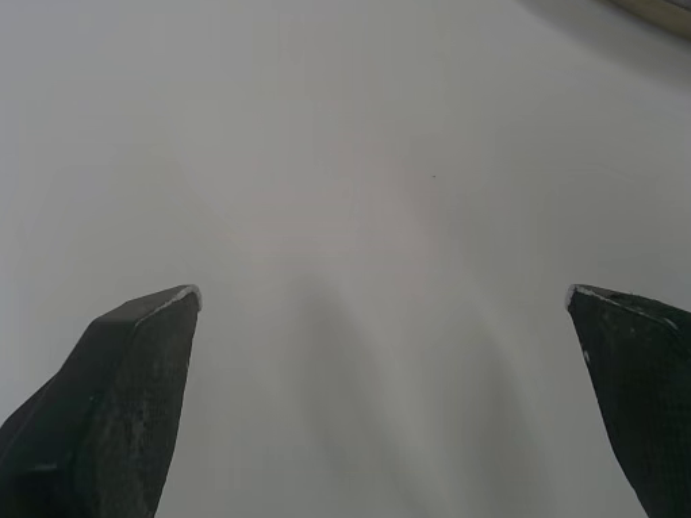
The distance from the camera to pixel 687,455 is 6.8 cm.
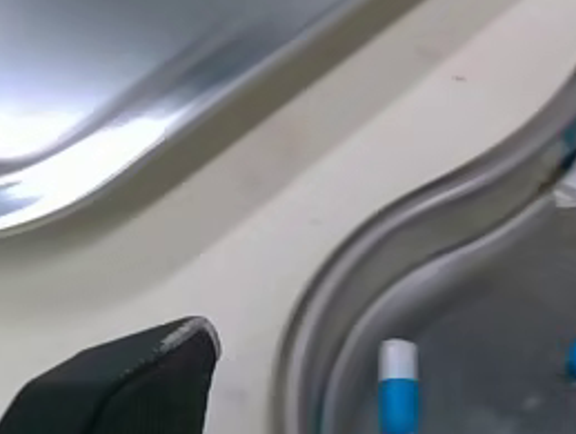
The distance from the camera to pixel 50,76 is 22.6 cm.
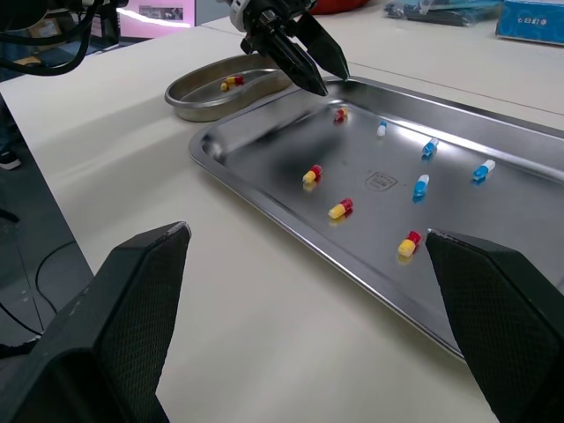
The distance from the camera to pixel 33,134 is 42.7 cm.
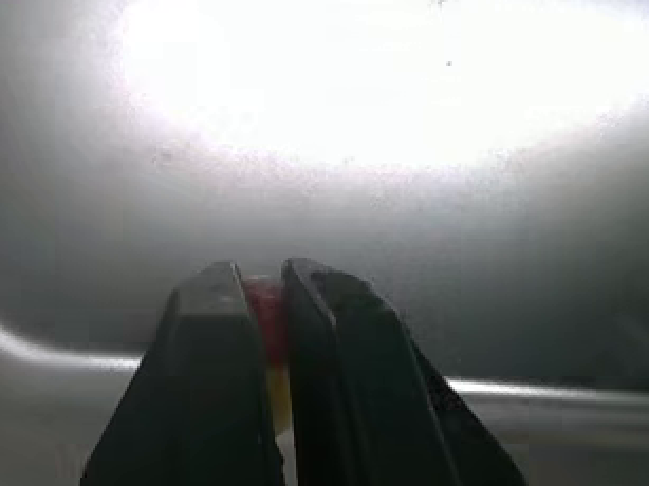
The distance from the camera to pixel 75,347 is 12.2 cm.
